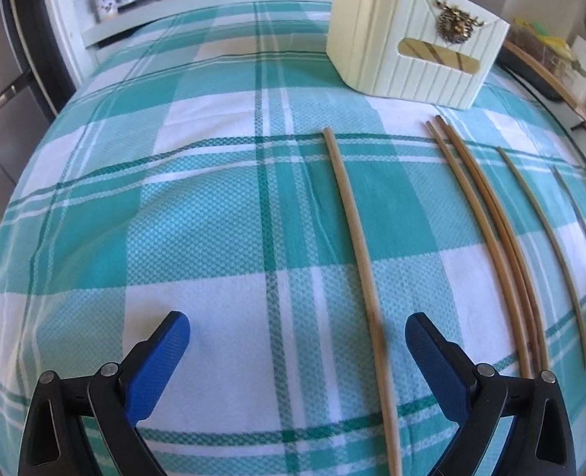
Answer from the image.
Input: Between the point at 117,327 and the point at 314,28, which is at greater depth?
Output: The point at 314,28
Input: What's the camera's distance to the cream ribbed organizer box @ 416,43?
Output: 0.153m
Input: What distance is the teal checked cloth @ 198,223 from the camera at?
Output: 0.136m
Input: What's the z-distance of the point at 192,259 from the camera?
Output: 0.126m
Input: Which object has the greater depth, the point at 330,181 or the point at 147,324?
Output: The point at 330,181
